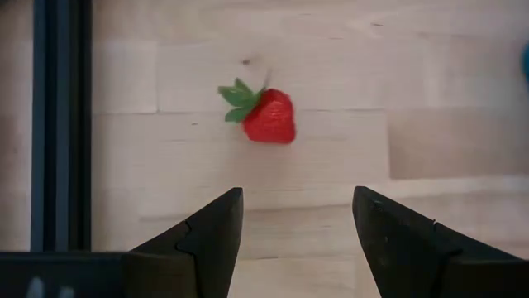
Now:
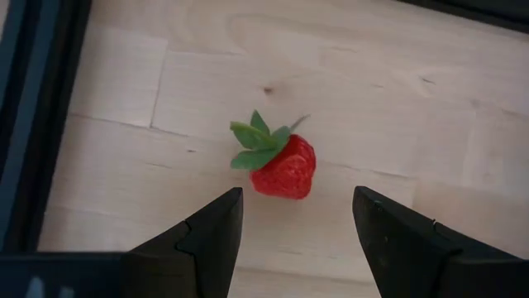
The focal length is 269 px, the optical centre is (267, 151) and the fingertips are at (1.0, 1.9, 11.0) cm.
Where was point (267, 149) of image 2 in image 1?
[252, 104]
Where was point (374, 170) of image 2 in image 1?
[347, 109]
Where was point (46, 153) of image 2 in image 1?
[83, 147]
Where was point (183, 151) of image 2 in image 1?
[188, 125]
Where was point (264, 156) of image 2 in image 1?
[249, 108]
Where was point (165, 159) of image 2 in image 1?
[175, 134]
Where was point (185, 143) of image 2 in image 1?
[189, 119]
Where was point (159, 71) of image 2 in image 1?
[155, 65]
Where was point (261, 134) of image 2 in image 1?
[245, 93]
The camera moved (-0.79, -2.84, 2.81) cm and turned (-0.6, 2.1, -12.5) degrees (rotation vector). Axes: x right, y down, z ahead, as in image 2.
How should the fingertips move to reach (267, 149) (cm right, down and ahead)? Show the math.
Match in image 1: (252, 104)
Lens distortion: small
Without the rotation = (252, 104) rotated by (0.6, -2.1, 12.5) degrees = (253, 98)
Disparity in y = 98 - 149 = -51 px
Pixels from centre = 98 - 151 = -53 px
Depth = (focal length * move down - pixels from centre * move ahead) / disparity = (269 * (-2.84) - (-53) * 2.81) / (-51) = (-763.96 - (-148.93)) / (-51) = -615.03 / (-51) = 12.1 cm
Right of the camera = (x - centre x) * depth / focal length = (267 - 267) * 12.1 / 269 = 0.0 cm
Down from the camera = (y - centre y) * depth / focal length = (149 - 151) * 12.1 / 269 = -0.1 cm
Offset = (right, down, depth) - fingertips = (0.0, -0.1, 12.1) - (1.0, 1.9, 11.0) = (-1.0, -2.0, 1.1) cm
Between the fingers? no
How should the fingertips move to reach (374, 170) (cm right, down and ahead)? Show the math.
Match in image 1: (347, 109)
Lens distortion: small
Without the rotation = (347, 109) rotated by (0.6, -2.1, 12.5) degrees = (344, 124)
Disparity in y = 124 - 170 = -46 px
Pixels from centre = 124 - 151 = -27 px
Depth = (focal length * move down - pixels from centre * move ahead) / disparity = (269 * (-2.84) - (-27) * 2.81) / (-46) = (-763.96 - (-75.87)) / (-46) = -688.09 / (-46) = 15.0 cm
Right of the camera = (x - centre x) * depth / focal length = (374 - 267) * 15.0 / 269 = 6.0 cm
Down from the camera = (y - centre y) * depth / focal length = (170 - 151) * 15.0 / 269 = 1.1 cm
Offset = (right, down, depth) - fingertips = (6.0, 1.1, 15.0) - (1.0, 1.9, 11.0) = (5.0, -0.8, 4.0) cm
Between the fingers? no
